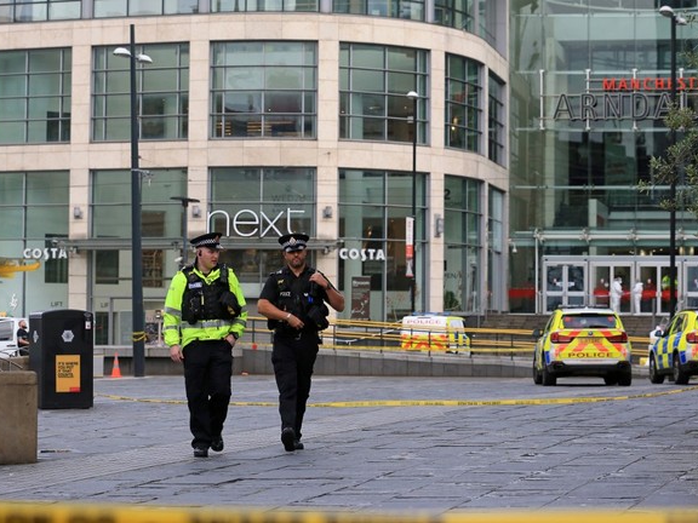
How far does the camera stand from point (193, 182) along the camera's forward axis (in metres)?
50.9

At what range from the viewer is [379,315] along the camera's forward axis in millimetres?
50630

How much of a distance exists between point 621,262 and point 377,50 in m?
14.6

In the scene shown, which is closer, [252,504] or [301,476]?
[252,504]

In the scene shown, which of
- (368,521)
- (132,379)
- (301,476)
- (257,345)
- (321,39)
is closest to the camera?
(368,521)

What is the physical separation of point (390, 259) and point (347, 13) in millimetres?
8365

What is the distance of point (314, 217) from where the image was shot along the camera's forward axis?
167ft

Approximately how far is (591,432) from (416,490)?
5.16 meters

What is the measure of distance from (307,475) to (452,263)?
43.9m

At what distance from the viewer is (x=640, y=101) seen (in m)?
59.8

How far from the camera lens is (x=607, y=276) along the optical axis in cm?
6033

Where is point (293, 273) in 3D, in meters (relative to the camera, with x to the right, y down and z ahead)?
(-0.45, 0.09, 12.61)

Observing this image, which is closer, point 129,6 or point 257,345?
point 257,345

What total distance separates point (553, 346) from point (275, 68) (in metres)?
24.4

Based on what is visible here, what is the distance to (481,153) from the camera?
55.3 m

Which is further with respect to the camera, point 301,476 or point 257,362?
point 257,362

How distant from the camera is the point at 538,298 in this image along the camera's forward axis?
6047 cm

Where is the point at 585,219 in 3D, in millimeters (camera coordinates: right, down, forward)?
(9449, -1668, 61358)

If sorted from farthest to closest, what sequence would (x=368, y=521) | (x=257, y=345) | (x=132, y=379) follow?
1. (x=257, y=345)
2. (x=132, y=379)
3. (x=368, y=521)

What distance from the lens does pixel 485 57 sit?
182ft

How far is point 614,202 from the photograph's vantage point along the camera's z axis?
201 feet

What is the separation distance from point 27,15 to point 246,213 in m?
10.6

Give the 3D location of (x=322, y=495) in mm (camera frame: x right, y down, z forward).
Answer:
(-151, 1355, 8882)
